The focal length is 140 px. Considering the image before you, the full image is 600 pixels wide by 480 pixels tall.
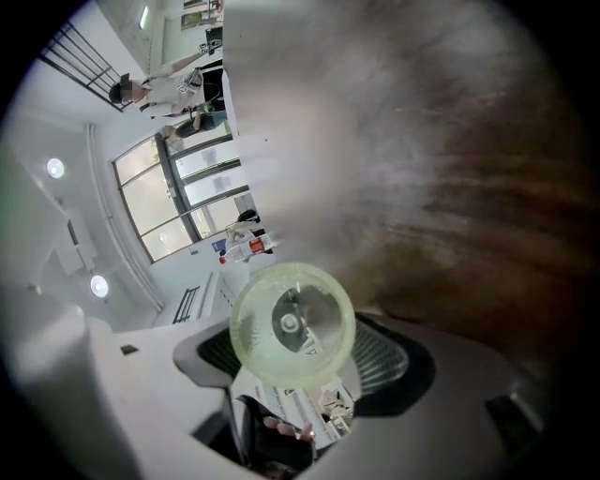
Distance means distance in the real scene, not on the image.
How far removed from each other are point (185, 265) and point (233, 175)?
2.871 metres

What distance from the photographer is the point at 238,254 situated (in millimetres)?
519

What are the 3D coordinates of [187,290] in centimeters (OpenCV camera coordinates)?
(-336.7, 142.8, 340.7)

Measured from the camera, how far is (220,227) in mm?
3710

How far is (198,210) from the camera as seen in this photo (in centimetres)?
334.3

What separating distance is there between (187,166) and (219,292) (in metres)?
3.438

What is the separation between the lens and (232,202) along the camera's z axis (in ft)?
11.931

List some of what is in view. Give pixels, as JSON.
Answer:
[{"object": "cup", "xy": [292, 322]}]

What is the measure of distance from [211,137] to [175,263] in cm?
357.3

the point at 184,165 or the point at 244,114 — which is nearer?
the point at 244,114

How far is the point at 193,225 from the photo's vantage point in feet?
11.053

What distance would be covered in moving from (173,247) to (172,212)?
98.8 cm

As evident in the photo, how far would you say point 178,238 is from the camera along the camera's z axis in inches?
127.95

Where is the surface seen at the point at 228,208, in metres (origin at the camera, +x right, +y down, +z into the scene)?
(-2.051, -0.932, 3.638)

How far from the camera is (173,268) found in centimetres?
318.5

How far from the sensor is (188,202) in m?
3.169
